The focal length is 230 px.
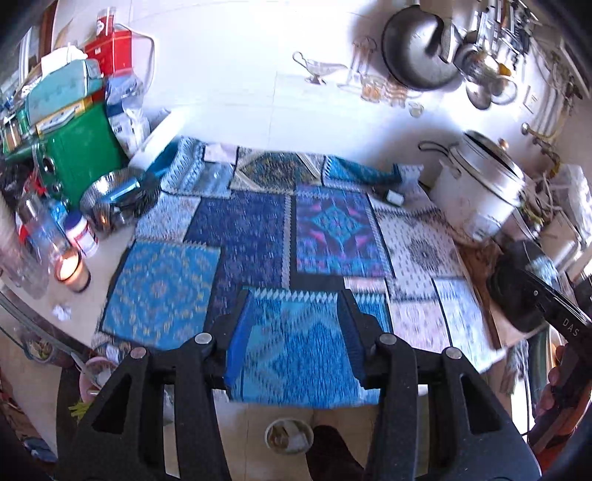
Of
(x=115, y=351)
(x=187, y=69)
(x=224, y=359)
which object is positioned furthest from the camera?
(x=187, y=69)

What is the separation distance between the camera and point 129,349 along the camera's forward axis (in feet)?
0.795

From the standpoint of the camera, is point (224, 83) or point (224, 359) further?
point (224, 83)

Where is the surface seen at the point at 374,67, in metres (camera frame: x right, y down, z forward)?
(0.184, -0.409, 0.405)

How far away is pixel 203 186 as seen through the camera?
0.508m

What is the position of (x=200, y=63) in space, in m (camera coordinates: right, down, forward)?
(-0.233, -0.425, 0.393)

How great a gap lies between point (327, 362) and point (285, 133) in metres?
0.525

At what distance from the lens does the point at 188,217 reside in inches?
17.16

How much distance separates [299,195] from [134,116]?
43.4 centimetres

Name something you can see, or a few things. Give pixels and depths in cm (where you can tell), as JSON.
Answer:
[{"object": "shiny metal bowl", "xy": [111, 207], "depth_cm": 33.7}, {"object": "patchwork cloth", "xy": [259, 236], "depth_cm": 43.1}, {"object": "lit candle jar", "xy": [71, 269]}, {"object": "small crumpled white scrap", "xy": [60, 312]}, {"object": "tabletop", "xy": [99, 273]}, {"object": "white-lidded jar", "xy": [82, 232]}]

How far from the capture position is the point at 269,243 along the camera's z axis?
0.424 m

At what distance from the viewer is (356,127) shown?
53.1 centimetres

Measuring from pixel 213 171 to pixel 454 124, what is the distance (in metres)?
0.695

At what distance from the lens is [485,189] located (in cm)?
37.9

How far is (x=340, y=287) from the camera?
15.05 inches

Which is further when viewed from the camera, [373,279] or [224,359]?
[373,279]

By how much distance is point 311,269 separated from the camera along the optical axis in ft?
1.307

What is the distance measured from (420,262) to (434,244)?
97mm
